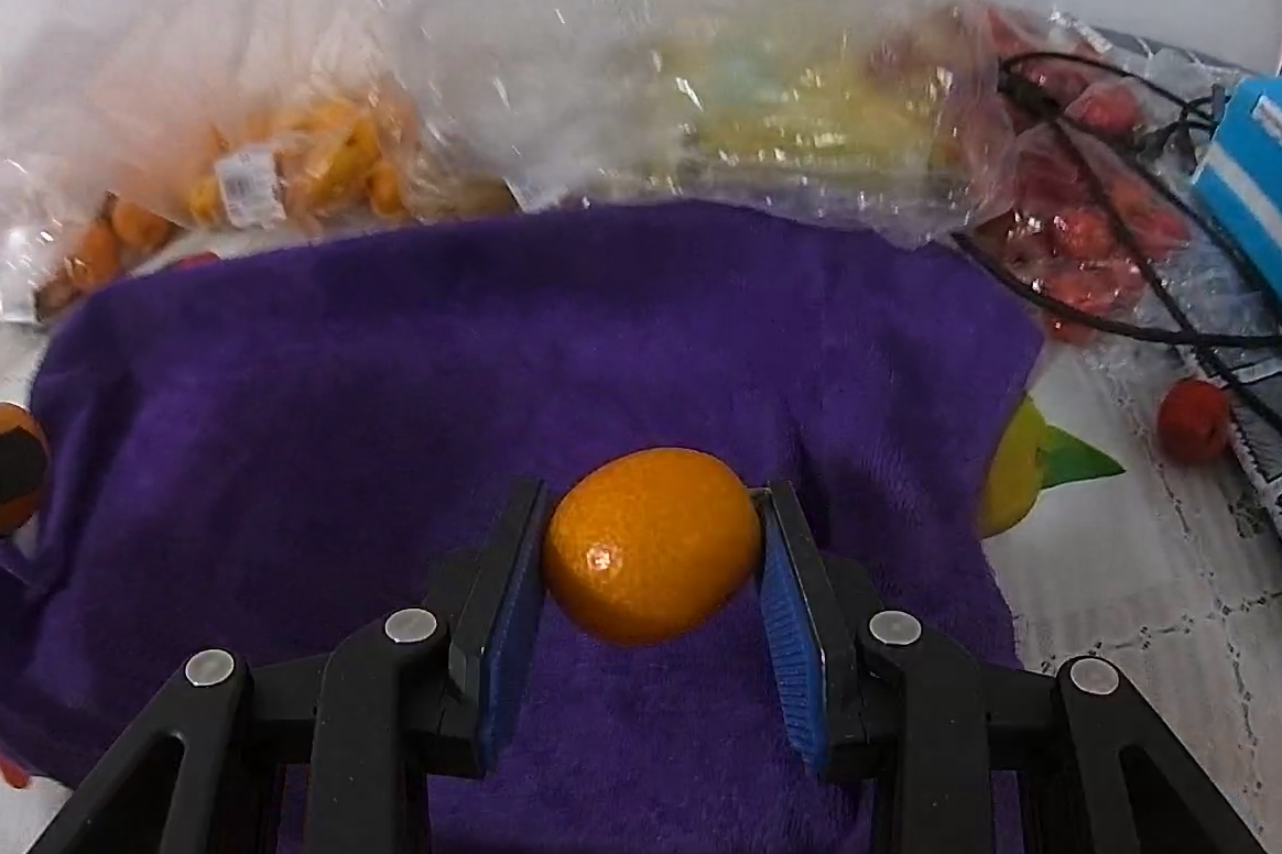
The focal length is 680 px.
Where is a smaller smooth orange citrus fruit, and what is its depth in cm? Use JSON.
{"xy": [649, 544], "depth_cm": 9.9}
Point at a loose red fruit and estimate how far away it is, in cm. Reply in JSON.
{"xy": [1194, 420], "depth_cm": 15.2}
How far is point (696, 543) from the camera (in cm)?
10.1
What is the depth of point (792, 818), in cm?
11.7
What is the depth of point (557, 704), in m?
0.145
